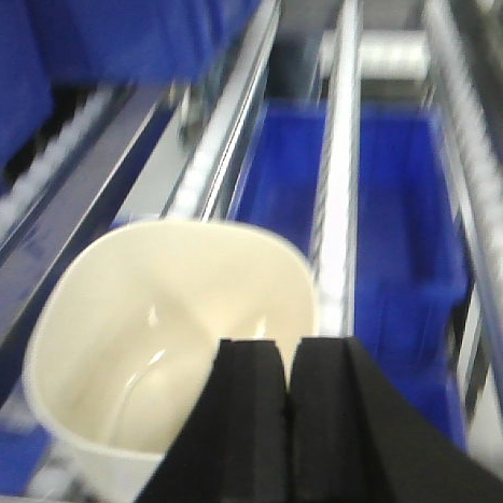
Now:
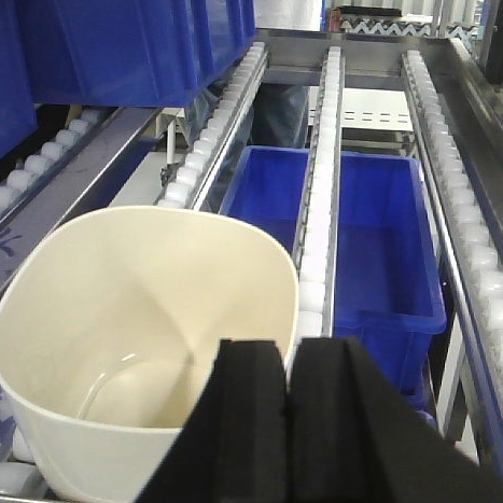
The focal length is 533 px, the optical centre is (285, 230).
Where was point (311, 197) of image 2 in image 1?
[328, 174]
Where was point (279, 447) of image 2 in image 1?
on the gripper
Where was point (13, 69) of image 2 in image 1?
[23, 53]
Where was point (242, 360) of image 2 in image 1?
on the gripper
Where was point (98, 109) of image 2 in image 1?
[110, 85]
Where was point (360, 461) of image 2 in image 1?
on the gripper
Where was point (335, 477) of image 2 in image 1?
on the gripper
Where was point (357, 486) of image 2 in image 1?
on the gripper
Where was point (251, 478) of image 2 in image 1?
on the gripper
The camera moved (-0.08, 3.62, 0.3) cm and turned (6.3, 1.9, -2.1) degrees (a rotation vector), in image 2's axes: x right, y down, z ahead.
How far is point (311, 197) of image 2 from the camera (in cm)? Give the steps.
Same point in image 1: (328, 174)
Lens distortion: small
Without the rotation = (328, 174) rotated by (-6.3, -1.9, 2.1) degrees = (311, 234)
Shift in y = 234 - 197 = 37 px
Pixels from centre = 234 - 230 = 4 px
Depth = (focal length * move down - pixels from centre * move ahead) / shift = (533 * 3.62 - 4 * 0.3) / 37 = (1929.46 - 1.2) / 37 = 1928.26 / 37 = 52.1 cm
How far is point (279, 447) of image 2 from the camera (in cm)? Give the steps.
Same point in image 1: it moves with the camera, so can't triangulate
Depth: about 8.1 cm
